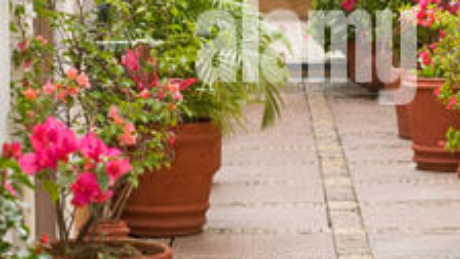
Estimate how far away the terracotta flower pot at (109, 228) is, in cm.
670.3
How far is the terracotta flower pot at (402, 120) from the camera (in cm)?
1205.5
